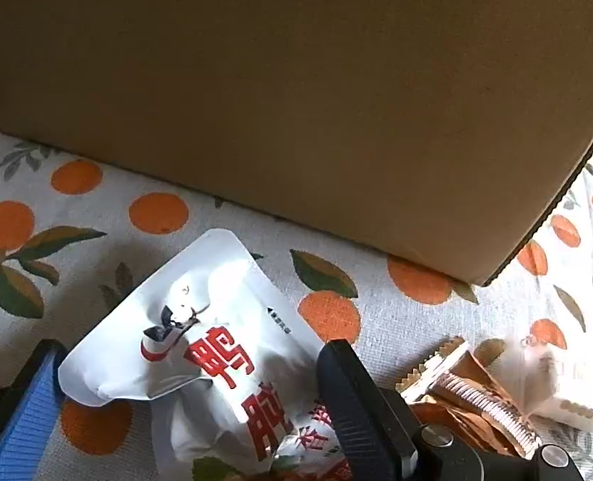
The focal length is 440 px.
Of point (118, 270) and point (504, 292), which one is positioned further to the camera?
point (504, 292)

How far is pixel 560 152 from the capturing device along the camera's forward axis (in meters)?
0.10

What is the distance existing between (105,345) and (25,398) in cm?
2.7

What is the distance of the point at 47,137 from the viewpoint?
0.15 meters

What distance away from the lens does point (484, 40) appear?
8.9 cm

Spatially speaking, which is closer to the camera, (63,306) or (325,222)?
(63,306)

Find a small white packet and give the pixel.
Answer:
(560, 397)

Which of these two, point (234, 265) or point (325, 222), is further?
point (325, 222)

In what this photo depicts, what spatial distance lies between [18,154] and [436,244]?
0.17m

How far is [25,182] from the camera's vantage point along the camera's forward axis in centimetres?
14.6

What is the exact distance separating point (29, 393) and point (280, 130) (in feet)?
0.32

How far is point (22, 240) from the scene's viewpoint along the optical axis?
13.1 centimetres

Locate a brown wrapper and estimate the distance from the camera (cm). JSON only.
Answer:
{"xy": [467, 397], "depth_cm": 11.7}

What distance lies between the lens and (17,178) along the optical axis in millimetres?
147

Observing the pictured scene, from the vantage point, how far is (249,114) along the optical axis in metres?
0.12

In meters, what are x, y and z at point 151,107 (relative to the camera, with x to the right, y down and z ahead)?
(-0.045, -0.043, 0.130)

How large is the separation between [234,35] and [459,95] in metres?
0.06

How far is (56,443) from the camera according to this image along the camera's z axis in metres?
0.10

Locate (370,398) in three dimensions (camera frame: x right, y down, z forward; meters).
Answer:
(0.017, 0.034, 0.091)
